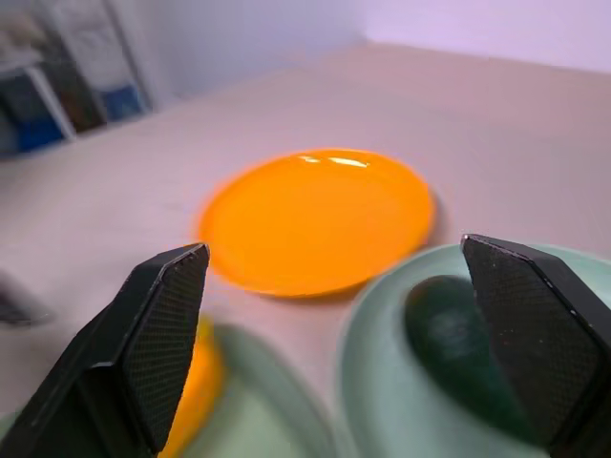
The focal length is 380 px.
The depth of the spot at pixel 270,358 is 22.2 centimeters.
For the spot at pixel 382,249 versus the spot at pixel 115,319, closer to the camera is the spot at pixel 115,319.
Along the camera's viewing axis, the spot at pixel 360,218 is 31.6 centimeters out.
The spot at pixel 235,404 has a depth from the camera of 20.3 centimeters.
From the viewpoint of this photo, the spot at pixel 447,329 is 16.9 centimeters away.
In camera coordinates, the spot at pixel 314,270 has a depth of 27.4 centimeters.
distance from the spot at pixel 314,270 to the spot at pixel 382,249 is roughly 5.2 centimeters
